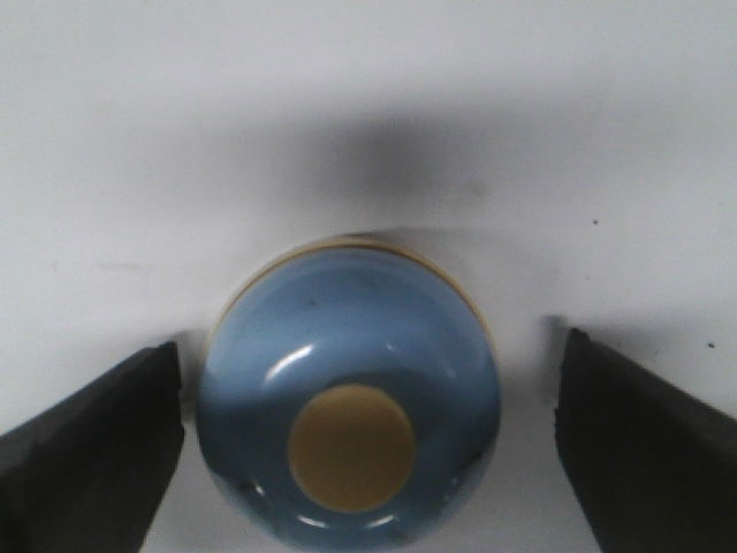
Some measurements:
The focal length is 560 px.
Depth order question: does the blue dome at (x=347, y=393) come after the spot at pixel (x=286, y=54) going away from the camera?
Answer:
no
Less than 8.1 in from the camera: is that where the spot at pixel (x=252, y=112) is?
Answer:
yes
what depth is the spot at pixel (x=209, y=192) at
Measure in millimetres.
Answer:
130 mm
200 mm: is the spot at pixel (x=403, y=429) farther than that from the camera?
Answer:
no
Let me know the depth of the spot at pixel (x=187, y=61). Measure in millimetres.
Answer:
129 mm
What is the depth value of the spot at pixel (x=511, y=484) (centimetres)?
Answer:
13.4 cm
